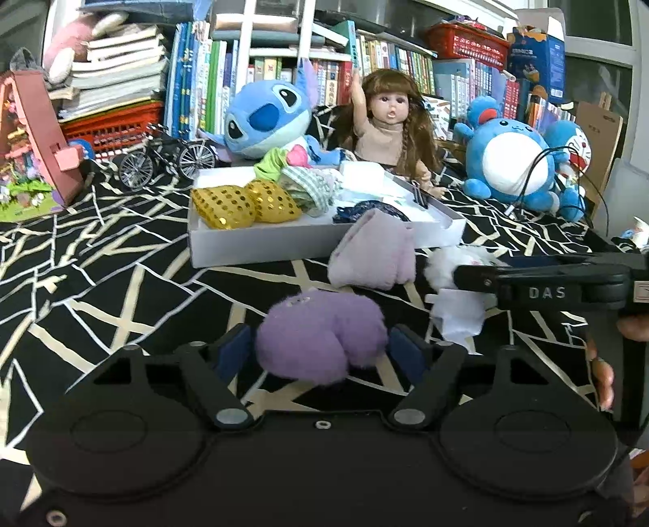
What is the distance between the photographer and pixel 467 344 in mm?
199

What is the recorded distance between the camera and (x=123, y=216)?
12.98 inches

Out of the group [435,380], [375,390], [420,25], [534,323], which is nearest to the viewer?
[435,380]

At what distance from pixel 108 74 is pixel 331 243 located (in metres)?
0.496

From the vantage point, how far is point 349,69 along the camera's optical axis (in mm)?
509

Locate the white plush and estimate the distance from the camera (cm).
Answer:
[450,259], 23.0 cm

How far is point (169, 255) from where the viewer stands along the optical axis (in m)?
0.265

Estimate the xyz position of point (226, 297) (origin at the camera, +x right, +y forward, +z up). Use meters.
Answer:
(-0.075, 0.225, -0.032)

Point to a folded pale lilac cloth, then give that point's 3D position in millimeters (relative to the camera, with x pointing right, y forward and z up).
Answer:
[373, 255], at (39, 227, 1)

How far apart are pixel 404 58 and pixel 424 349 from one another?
707 millimetres

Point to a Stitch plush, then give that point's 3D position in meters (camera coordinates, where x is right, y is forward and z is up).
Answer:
[267,118], at (-0.082, 0.416, 0.206)

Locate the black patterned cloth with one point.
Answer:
(101, 283)

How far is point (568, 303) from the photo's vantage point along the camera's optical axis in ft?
0.393

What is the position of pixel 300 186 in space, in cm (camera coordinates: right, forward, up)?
(-2.6, 34.9, 8.1)

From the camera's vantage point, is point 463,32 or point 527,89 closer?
point 463,32

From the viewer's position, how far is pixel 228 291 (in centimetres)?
23.1

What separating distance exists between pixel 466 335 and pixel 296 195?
24.6 cm

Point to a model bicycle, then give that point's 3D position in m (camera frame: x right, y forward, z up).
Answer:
(166, 158), at (-0.272, 0.460, 0.170)

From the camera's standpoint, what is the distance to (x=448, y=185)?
0.583m

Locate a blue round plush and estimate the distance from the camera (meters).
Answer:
[511, 158], 0.487 meters

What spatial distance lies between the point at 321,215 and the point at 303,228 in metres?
0.105

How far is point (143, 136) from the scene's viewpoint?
0.438 meters
